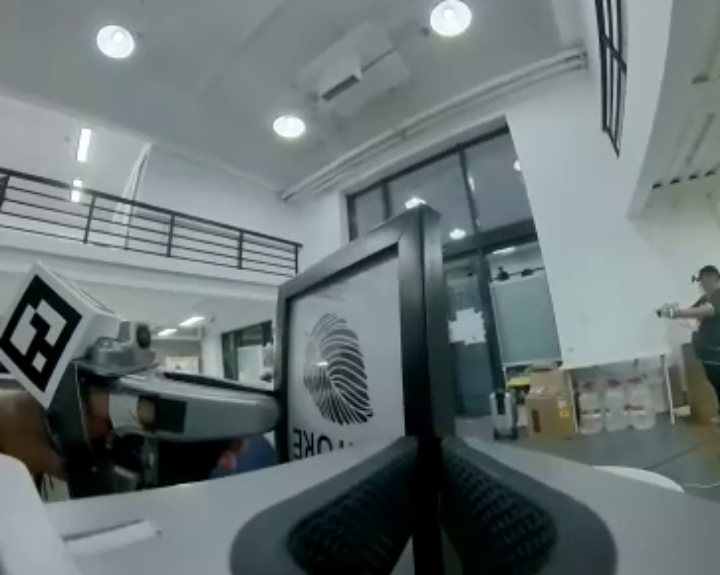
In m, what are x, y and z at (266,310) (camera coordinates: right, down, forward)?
(-1.987, 0.478, 6.431)

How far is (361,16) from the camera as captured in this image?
3499 millimetres

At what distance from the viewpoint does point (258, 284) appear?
553.3cm

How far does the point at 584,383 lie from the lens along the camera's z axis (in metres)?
2.589

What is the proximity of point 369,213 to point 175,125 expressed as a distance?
404.4 cm

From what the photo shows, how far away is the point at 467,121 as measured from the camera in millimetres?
4231

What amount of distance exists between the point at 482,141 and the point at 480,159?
0.348m

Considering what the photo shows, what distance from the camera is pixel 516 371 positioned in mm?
3755

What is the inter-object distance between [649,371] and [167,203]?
7171 millimetres

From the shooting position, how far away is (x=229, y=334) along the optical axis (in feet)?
30.454

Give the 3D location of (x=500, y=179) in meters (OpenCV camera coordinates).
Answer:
(2.171, -1.745, 4.206)

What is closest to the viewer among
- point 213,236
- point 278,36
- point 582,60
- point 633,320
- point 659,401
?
point 659,401

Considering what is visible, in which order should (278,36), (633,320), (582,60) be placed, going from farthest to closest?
(278,36) > (582,60) > (633,320)

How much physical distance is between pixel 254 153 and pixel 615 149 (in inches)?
245.79

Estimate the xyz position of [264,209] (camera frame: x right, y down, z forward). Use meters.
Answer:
(-2.019, -1.618, 6.233)

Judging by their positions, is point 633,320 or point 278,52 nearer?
point 633,320

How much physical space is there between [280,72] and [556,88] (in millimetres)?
4330

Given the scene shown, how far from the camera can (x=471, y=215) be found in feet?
14.747

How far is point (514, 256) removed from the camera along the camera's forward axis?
12.976 feet

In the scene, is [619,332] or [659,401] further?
[619,332]

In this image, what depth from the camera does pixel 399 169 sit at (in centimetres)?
539.4

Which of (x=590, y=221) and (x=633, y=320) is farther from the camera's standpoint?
(x=590, y=221)

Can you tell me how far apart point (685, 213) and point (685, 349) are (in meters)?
1.654
